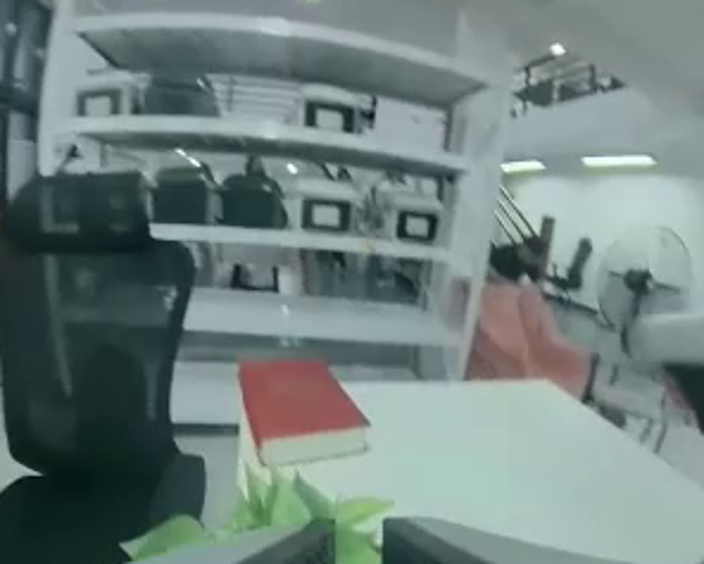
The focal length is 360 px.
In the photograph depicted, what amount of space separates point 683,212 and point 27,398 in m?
6.193

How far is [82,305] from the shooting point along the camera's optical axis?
2.263 ft

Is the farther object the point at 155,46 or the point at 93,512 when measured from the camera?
the point at 155,46

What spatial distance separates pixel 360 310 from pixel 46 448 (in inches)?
64.59

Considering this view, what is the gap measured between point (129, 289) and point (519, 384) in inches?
38.68

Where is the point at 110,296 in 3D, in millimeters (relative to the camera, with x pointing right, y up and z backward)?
(-526, -17, -704)

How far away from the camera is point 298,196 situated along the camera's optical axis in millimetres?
1599

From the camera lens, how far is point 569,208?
564.9 cm

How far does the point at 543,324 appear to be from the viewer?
2.132 metres

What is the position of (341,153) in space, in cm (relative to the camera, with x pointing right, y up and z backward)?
(-5.3, 62.9, -174.3)

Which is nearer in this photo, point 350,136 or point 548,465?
point 548,465

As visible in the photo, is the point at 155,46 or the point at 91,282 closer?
the point at 91,282

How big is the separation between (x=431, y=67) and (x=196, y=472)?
177.6 centimetres

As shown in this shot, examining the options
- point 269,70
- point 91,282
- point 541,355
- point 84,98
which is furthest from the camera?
point 541,355

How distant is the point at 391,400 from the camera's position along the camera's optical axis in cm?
72.2

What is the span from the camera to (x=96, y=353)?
692 millimetres

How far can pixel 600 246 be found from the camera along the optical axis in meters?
5.047

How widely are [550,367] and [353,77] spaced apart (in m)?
2.006

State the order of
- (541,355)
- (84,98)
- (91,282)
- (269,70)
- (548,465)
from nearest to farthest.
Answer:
(548,465), (91,282), (84,98), (269,70), (541,355)

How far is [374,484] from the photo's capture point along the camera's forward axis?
0.463 meters

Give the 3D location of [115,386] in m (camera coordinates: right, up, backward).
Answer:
(-0.533, -0.219, -0.698)

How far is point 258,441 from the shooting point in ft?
1.532

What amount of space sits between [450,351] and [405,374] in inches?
20.69
